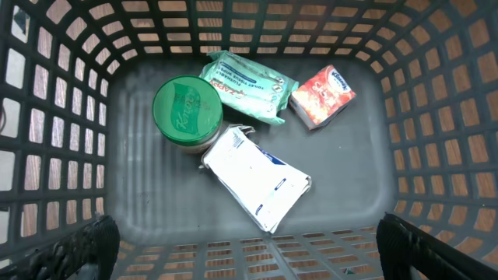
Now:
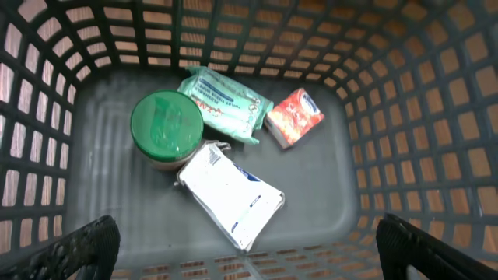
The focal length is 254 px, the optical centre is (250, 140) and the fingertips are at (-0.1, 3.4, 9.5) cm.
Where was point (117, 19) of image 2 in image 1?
[135, 12]
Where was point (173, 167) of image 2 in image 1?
[198, 151]
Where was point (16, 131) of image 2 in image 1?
[55, 124]
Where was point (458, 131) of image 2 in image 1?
out of view
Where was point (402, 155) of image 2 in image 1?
[447, 133]
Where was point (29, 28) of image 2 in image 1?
[58, 29]
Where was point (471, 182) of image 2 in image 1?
out of view
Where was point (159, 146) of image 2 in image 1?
[180, 131]
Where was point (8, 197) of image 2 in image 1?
[53, 181]
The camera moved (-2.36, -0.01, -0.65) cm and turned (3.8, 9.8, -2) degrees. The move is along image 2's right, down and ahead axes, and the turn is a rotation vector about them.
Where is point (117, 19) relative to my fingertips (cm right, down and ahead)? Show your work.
In image 1: (135, 12)
Lens distortion: small
Corrected for the turn = (135, 12) rotated by (-3.8, -9.8, 2) degrees = (87, 16)
Shift in x = 87 − 117 = -30 px
Pixels from centre = 87 − 250 = -163 px
Depth = (focal length × move right − pixels from centre × move ahead) ÷ shift = (254 × (-2.36) − (-163) × (-0.65)) ÷ (-30) = (-599.44 − 105.95) ÷ (-30) = -705.39 ÷ (-30) = 23.5 cm
Right of the camera ≈ -12.5 cm
Down from the camera ≈ -11.3 cm
Offset = (right, down, depth) − fingertips = (-12.5, -11.3, 23.5) − (-0.1, 3.4, 9.5) = (-12.4, -14.7, 14.0) cm
Between the fingers? no
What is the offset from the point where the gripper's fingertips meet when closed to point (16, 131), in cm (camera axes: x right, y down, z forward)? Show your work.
In image 1: (55, 124)
Lens distortion: small
Corrected for the turn = (55, 124) rotated by (-3.8, -9.8, 2) degrees = (-24, 131)
Shift in x = -24 − 16 = -40 px
Pixels from centre = -24 − 250 = -274 px
Depth = (focal length × move right − pixels from centre × move ahead) ÷ shift = (254 × (-2.36) − (-274) × (-0.65)) ÷ (-40) = (-599.44 − 178.1) ÷ (-40) = -777.54 ÷ (-40) = 19.4 cm
Right of the camera ≈ -18.1 cm
Down from the camera ≈ -0.7 cm
Offset = (right, down, depth) − fingertips = (-18.1, -0.7, 19.4) − (-0.1, 3.4, 9.5) = (-18.0, -4.1, 9.9) cm
Between the fingers? no
